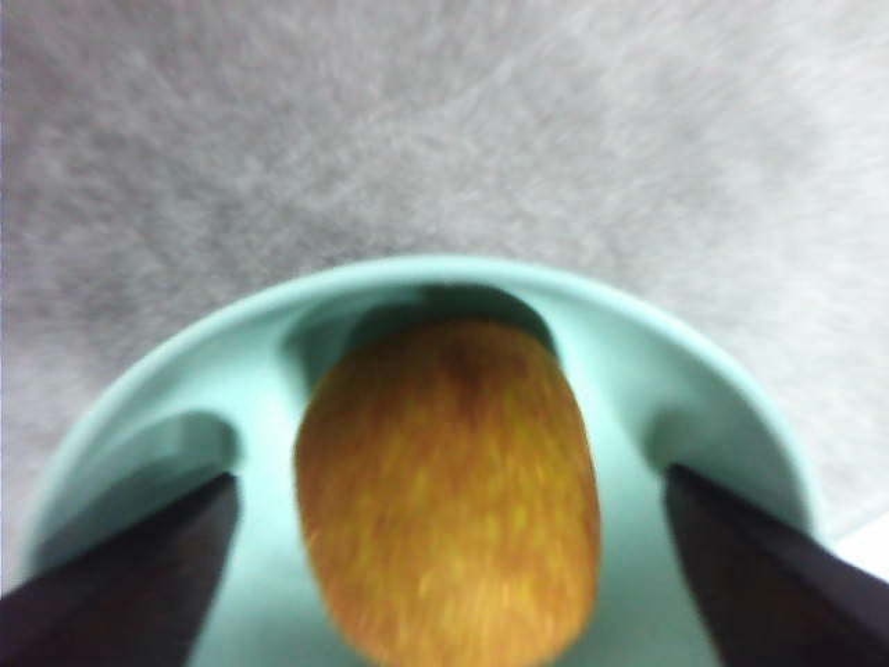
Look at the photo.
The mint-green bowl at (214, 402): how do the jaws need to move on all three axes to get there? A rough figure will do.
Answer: 43 millimeters left, then 21 millimeters up, then 5 millimeters back
